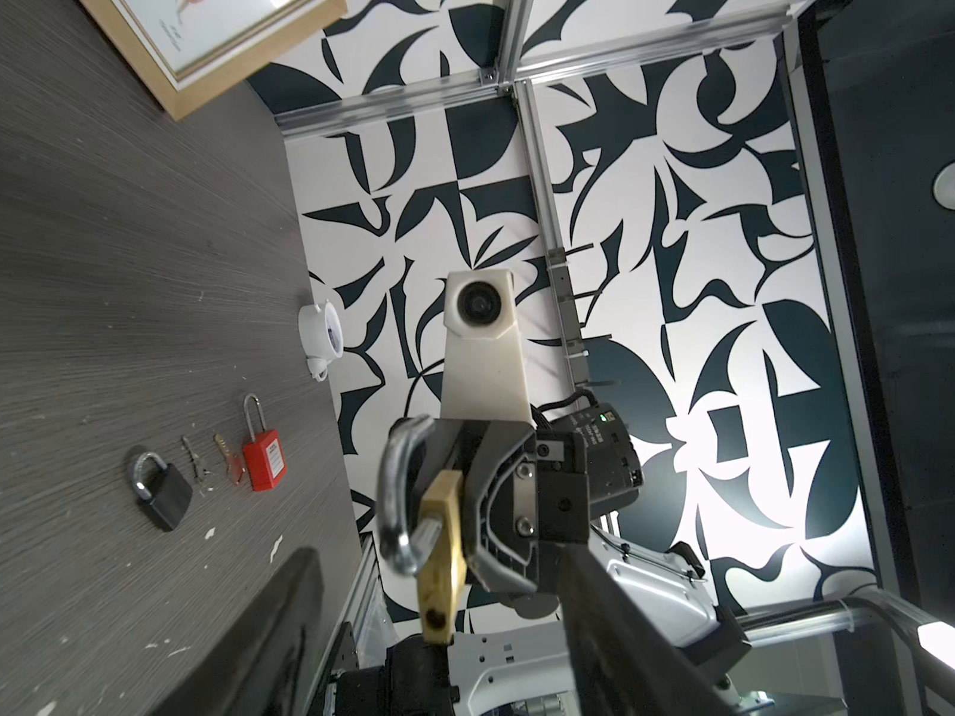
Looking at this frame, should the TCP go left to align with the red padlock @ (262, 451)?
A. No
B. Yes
B

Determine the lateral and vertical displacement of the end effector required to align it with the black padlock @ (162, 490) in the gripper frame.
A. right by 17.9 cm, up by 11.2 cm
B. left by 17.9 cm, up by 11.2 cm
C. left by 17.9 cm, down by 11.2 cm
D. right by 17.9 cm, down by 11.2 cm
C

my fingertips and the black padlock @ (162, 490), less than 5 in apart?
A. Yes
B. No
B

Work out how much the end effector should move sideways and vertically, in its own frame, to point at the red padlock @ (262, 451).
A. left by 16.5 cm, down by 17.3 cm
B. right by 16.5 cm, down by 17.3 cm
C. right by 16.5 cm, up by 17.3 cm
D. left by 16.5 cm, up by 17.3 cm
A

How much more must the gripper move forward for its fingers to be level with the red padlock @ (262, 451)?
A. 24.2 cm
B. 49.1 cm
A

